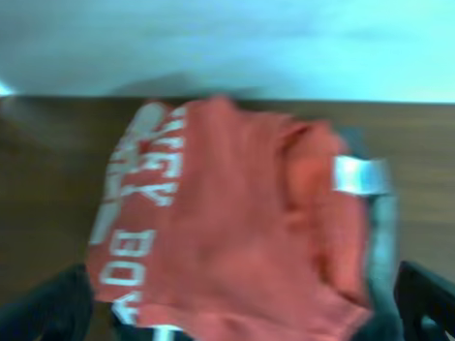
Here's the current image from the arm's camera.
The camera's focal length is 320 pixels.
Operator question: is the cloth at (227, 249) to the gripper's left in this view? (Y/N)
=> Y.
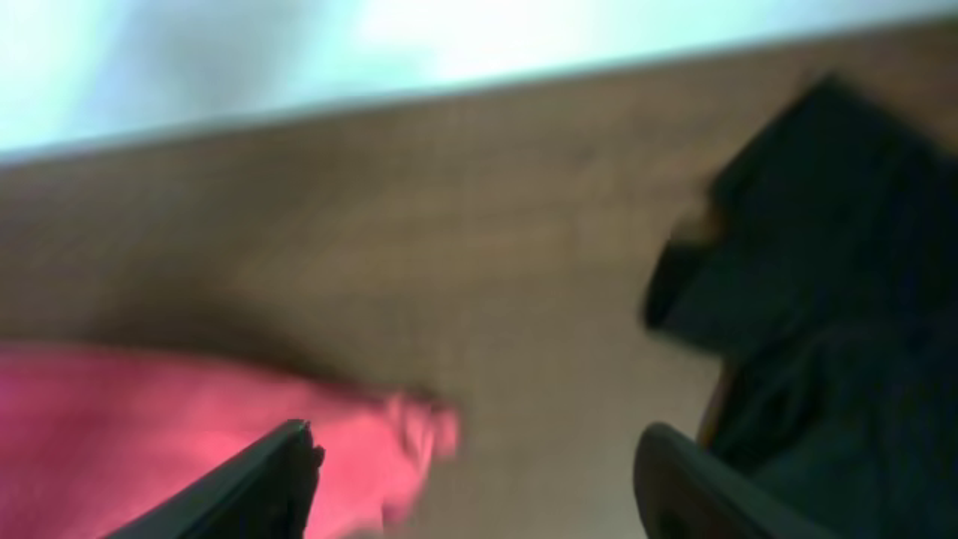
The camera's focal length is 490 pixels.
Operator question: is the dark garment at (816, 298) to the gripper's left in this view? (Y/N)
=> N.
